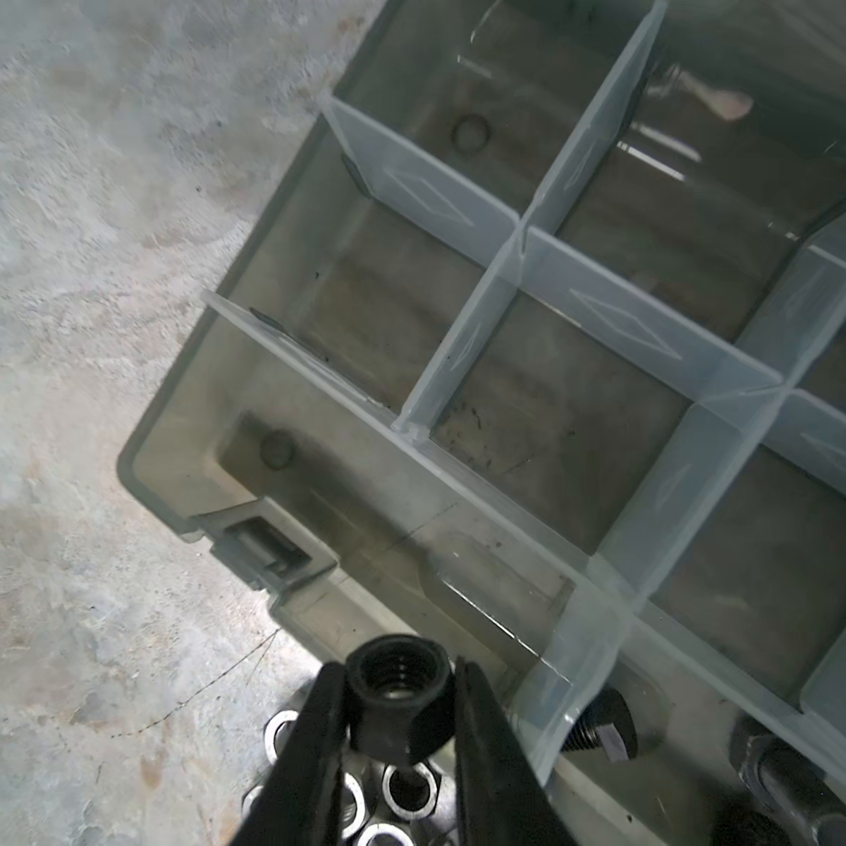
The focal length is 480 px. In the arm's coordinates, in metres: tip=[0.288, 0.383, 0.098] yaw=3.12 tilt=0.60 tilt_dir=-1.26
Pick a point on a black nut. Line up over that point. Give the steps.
Black nut: at (399, 674)
Spot straight below the gripper: (440, 581)
Error right in the image ≈ 0.003 m
Error up in the image ≈ 0.004 m
Image right, in the arm's axes = (cos(yaw), sin(yaw)) = (cos(3.12), sin(3.12)) = (-1.000, 0.022)
Image up, in the arm's axes = (-sin(yaw), cos(yaw)) = (-0.022, -1.000)
Move = error right × image right + error up × image up = 0.003 × (-1.000, 0.022) + 0.004 × (-0.022, -1.000) = (-0.003, -0.004) m
New position = tip + move = (0.288, 0.383) + (-0.003, -0.004) = (0.285, 0.379) m
Length of the move = √((-0.003)² + (-0.004)²) = 0.005 m
Lined up before moving (within 0.02 m)? 0.005 < 0.02, so yes
